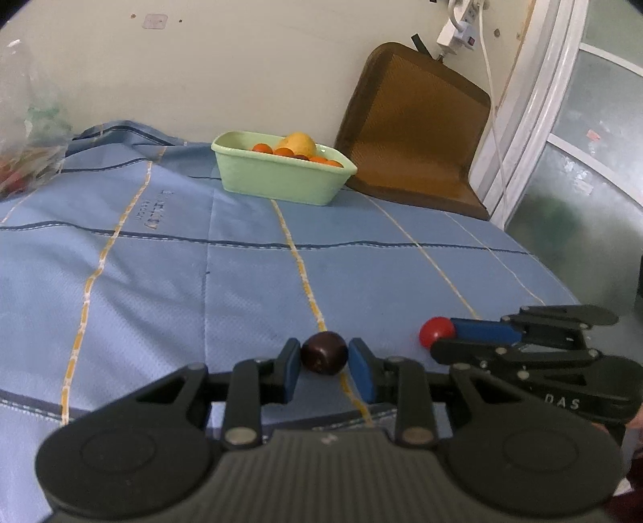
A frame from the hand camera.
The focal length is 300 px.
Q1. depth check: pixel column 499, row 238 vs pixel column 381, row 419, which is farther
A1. pixel column 499, row 238

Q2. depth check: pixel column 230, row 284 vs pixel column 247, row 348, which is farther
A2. pixel column 230, row 284

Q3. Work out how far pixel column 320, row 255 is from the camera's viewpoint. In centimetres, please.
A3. 26 cm

